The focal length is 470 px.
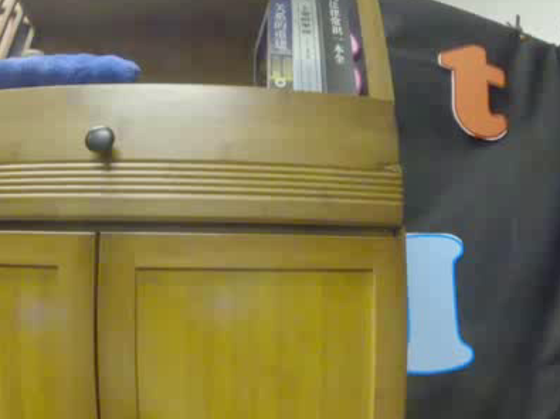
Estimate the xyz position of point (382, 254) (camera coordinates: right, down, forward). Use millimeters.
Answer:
(93, 45, 402)

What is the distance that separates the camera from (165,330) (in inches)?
13.84

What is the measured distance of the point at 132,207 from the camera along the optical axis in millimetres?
366

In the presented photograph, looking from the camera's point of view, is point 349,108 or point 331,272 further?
point 349,108

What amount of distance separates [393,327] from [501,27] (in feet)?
3.681

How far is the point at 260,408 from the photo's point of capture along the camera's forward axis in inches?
13.78

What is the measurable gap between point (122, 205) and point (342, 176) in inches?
7.76

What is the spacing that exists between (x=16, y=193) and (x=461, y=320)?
79.7 centimetres

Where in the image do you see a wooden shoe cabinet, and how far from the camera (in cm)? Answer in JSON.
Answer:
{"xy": [129, 365], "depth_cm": 33.7}

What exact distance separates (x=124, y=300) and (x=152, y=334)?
0.130ft

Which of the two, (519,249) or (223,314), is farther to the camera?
(519,249)

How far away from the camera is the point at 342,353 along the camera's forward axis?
0.375 m

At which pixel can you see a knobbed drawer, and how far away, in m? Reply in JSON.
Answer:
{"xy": [129, 139], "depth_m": 0.382}

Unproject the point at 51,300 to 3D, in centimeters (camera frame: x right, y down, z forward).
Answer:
(-19.1, 8.2, 33.8)

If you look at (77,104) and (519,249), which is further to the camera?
(519,249)

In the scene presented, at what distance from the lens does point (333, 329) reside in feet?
1.245

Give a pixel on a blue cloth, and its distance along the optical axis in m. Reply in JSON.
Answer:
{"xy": [56, 71], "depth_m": 0.405}

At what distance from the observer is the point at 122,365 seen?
1.103 ft

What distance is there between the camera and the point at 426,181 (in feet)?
2.907

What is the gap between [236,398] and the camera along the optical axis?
0.348 m
